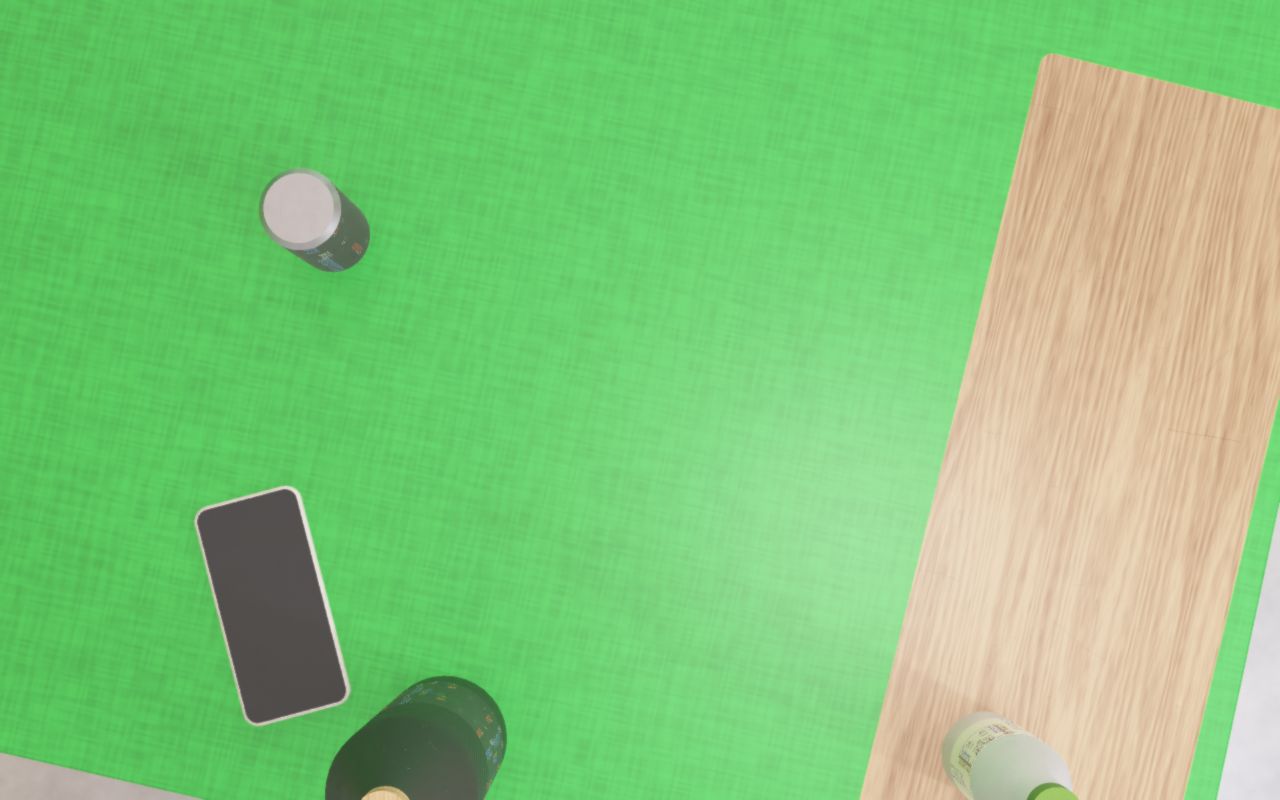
What's the camera depth reading for the phone at x=272, y=605, in feet? Round it.
4 feet
How far away does the spot at pixel x=998, y=716 sit from the point where this was shot, in feet? Round it.
4 feet
The can at x=314, y=220 — depth, in feet? Round it.
4 feet
The spot at pixel x=281, y=547 — depth, in feet? Round it.
4 feet
